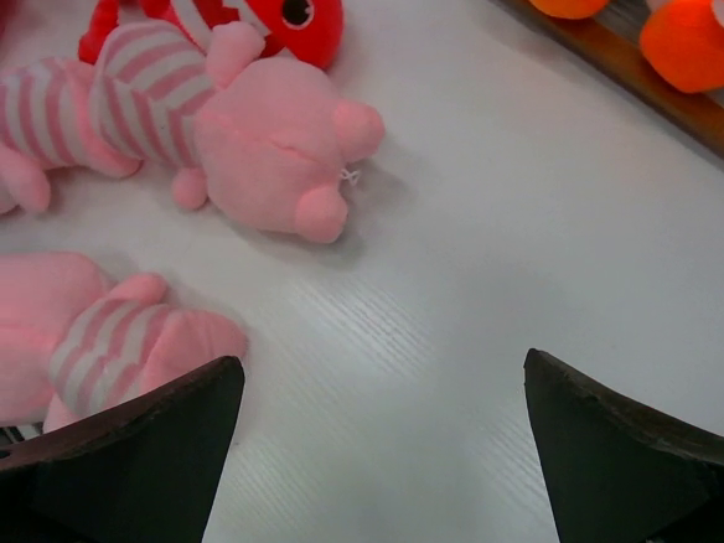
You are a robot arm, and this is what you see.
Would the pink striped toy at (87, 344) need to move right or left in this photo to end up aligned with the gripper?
Right.
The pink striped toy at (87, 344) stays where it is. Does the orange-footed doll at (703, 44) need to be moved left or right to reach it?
Left.
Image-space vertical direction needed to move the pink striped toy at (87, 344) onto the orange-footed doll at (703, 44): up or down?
Up.
